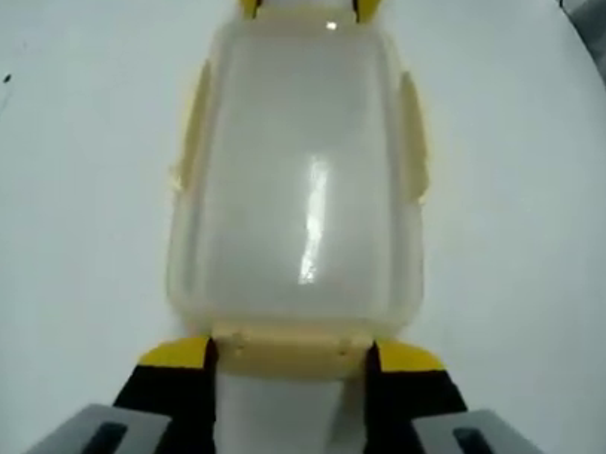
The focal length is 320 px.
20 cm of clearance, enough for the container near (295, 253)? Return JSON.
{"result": true}
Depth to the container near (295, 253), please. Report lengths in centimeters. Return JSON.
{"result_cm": 12.6}
